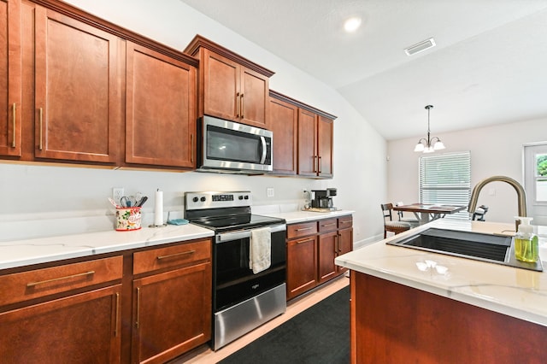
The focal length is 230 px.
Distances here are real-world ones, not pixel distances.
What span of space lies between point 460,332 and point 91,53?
2.29 metres

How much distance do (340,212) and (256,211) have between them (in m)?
1.10

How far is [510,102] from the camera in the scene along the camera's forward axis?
3.71m

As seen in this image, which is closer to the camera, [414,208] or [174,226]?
[174,226]

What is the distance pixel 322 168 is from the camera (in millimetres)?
3242

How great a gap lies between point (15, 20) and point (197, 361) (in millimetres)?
2306

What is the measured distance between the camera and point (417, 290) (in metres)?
0.84

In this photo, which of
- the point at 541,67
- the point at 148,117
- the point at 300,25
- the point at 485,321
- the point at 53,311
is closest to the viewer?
the point at 485,321

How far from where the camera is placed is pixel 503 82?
337cm

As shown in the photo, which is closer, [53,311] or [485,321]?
[485,321]

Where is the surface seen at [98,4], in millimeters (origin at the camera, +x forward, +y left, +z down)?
(1774, 1320, -1340)

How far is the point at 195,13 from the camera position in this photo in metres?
2.30

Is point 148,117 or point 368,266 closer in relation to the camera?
point 368,266

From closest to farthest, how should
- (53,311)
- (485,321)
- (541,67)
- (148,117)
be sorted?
(485,321) → (53,311) → (148,117) → (541,67)

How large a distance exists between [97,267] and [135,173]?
0.85m

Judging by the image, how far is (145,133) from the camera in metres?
1.69

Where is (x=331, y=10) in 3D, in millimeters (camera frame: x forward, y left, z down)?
(2312, -568, -1687)

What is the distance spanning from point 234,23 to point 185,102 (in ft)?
4.10

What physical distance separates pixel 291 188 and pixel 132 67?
2222 mm

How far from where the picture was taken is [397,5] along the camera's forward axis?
227 cm

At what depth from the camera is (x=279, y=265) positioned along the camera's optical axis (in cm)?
220

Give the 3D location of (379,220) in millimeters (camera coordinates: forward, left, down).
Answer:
(5180, -2328, 858)

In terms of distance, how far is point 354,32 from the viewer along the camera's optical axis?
2637mm
